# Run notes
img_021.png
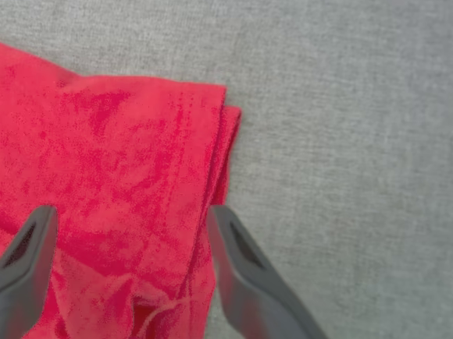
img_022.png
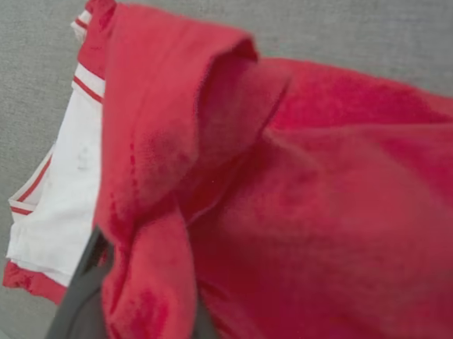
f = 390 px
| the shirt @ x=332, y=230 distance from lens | 5.3 in |
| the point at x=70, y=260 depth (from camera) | 8.1 in |
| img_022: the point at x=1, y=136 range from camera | 10.8 in |
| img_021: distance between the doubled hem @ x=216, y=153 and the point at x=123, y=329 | 2.9 in |
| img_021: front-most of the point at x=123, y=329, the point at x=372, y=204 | the point at x=123, y=329 |
